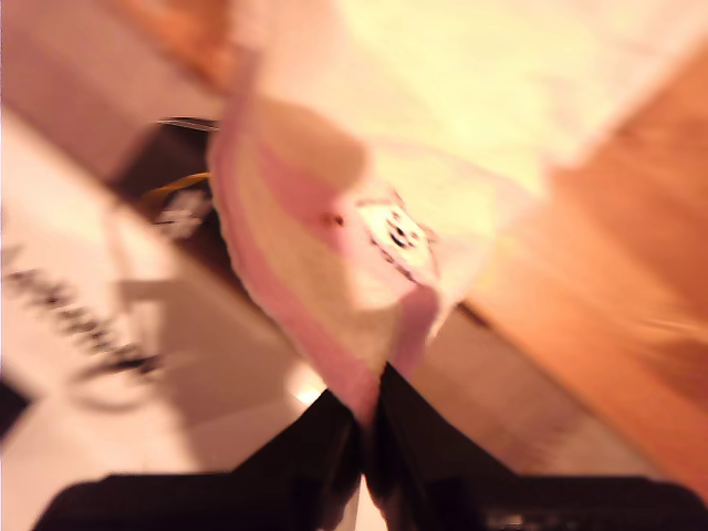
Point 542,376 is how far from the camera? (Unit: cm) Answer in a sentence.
The camera is 31.7 cm from point 542,376.
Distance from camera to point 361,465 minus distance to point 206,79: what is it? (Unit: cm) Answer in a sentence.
That's about -18.8 cm.
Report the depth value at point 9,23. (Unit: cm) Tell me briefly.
29.9 cm from the camera.
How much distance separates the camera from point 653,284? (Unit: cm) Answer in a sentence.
I'd estimate 31.0 cm.
